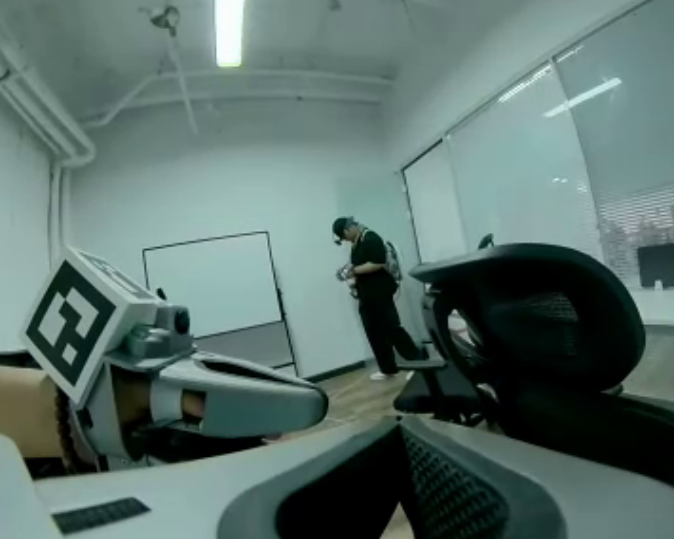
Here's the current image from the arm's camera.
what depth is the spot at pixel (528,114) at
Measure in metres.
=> 1.62m.
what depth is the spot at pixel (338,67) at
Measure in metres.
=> 3.04m.
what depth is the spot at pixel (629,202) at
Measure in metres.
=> 1.07m.
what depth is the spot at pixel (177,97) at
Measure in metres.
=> 2.79m.
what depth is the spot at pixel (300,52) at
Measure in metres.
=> 2.75m.
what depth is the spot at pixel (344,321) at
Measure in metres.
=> 3.27m.
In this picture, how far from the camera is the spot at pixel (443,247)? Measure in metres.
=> 2.89m.
